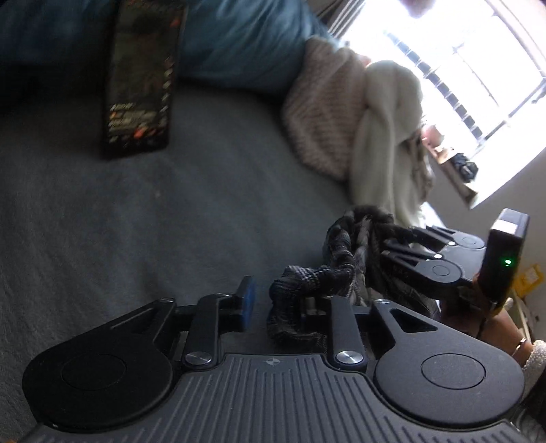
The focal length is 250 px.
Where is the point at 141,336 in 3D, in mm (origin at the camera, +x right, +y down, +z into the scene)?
(-41, 35, 65)

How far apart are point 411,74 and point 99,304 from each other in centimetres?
67.7

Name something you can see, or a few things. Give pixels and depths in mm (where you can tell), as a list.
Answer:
- plaid shorts [317,282]
- grey bed [137,204]: 181 mm

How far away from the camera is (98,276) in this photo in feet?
0.435

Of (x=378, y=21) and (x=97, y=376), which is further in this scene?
(x=378, y=21)

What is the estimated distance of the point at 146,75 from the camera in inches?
7.04

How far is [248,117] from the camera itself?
35.2 centimetres

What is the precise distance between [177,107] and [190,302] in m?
0.228

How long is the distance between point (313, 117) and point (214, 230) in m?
0.293

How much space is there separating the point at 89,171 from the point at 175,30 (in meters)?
0.150

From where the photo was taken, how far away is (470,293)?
167 millimetres

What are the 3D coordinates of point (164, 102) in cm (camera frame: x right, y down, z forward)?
(-10.4, -11.5, 20.9)

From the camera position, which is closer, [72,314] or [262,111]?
[72,314]

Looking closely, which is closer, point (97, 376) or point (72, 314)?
point (97, 376)

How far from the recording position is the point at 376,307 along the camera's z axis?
0.085m

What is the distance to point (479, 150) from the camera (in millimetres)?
1666

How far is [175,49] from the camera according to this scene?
188 mm

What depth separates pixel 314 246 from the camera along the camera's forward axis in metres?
0.281
